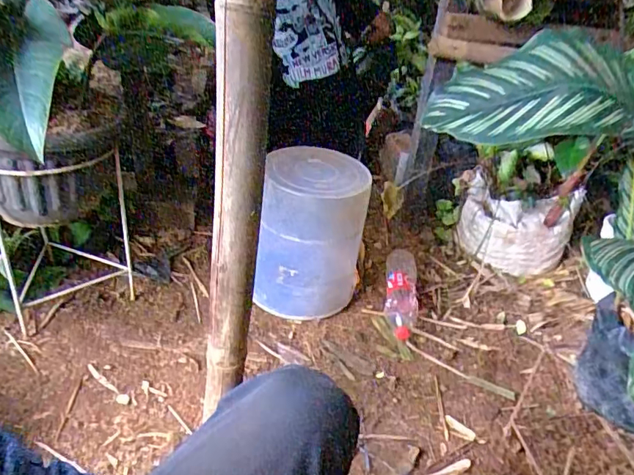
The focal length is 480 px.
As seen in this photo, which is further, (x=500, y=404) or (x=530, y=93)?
(x=500, y=404)

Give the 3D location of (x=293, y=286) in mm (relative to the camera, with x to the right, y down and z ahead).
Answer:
(-57, 120, 1188)

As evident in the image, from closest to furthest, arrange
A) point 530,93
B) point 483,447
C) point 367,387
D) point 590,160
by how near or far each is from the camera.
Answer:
1. point 530,93
2. point 483,447
3. point 367,387
4. point 590,160

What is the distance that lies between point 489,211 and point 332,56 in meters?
0.686

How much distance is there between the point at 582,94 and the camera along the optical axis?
0.537 metres

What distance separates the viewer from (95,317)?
44.87 inches

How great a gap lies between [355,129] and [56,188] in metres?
1.327

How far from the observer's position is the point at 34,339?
1049mm

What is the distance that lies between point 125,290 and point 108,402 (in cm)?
32.6

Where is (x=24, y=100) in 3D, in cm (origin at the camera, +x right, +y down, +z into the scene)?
(-36.0, -16.9, 59.4)

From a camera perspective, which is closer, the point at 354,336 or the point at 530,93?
the point at 530,93

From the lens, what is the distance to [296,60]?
151.1cm

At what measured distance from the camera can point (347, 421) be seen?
1.450 ft

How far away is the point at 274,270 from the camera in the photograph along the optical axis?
1170 mm

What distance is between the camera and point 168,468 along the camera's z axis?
42.9 cm

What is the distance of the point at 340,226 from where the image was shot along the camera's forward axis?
3.534ft

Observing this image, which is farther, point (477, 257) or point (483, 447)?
point (477, 257)

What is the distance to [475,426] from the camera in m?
1.000

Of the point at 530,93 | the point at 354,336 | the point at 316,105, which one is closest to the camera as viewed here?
the point at 530,93

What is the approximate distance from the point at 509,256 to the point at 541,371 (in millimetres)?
399

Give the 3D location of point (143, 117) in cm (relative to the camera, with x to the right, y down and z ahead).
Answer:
(-57.0, -39.4, 158.4)

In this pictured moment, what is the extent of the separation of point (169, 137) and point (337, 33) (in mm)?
667

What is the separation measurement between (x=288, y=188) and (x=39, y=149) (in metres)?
0.552
